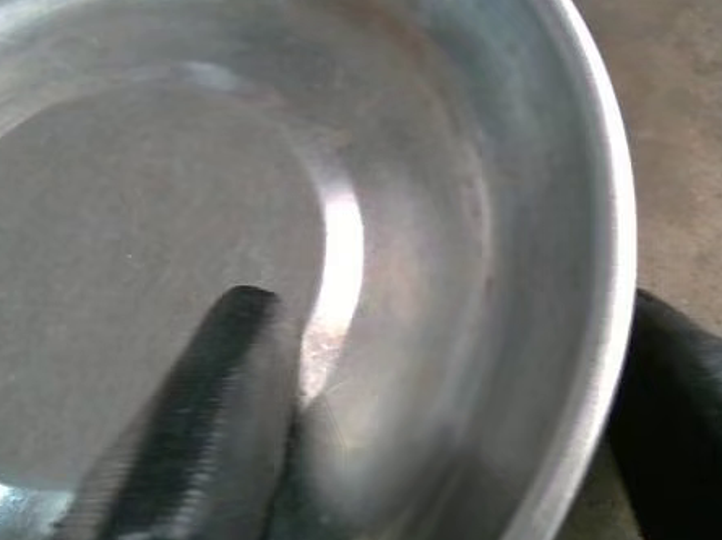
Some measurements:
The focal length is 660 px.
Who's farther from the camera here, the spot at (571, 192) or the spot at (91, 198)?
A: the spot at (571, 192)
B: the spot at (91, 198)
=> B
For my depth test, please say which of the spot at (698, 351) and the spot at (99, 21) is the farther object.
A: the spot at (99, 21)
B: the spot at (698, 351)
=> A
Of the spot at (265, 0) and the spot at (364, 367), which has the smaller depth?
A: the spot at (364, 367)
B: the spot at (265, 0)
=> A
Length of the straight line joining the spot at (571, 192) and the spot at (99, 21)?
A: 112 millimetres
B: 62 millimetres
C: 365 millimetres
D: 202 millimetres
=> A
